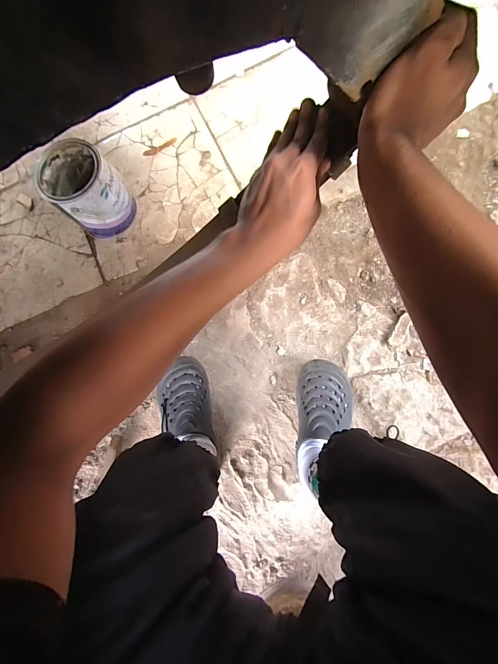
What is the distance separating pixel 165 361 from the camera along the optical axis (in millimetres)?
240

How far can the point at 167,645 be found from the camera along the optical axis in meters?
0.169

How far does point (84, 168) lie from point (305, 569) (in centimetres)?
96.0

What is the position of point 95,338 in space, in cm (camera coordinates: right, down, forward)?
(-11.1, 0.5, 21.0)

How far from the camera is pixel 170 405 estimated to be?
562 millimetres

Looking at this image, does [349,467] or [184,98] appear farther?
[184,98]

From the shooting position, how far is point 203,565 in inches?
10.06

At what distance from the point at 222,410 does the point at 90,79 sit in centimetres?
56.6

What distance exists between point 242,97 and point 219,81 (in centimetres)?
7.8

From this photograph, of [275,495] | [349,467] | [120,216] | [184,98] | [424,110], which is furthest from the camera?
[184,98]

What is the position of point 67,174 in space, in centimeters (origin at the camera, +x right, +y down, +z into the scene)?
(-40.0, -34.8, 63.8)

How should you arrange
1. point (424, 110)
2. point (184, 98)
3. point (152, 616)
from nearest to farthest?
1. point (152, 616)
2. point (424, 110)
3. point (184, 98)

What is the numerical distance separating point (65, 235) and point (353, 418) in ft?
2.600

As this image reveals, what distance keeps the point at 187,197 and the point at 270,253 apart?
52.4cm

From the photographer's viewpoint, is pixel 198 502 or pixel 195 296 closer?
pixel 195 296

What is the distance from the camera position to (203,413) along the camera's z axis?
0.565 meters

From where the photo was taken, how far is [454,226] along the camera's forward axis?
0.658ft

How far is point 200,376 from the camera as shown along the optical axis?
1.897 ft

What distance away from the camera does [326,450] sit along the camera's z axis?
0.380 m

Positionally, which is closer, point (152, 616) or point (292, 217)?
point (152, 616)

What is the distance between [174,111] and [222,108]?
0.124 meters

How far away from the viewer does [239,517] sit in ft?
1.937

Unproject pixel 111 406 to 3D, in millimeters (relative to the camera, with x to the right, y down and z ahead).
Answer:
(-103, 56, 216)
